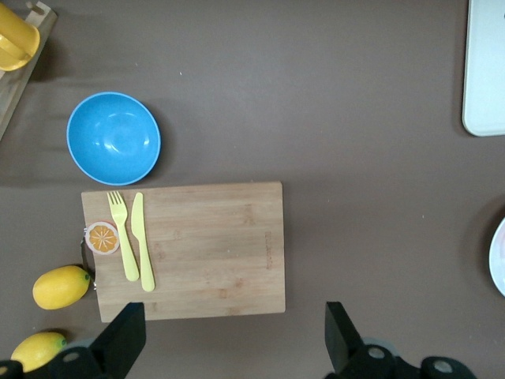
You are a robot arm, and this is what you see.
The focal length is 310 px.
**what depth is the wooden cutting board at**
Approx. 51.8 centimeters

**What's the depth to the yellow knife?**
Approx. 50.2 centimeters

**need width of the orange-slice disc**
Approx. 5.5 centimeters

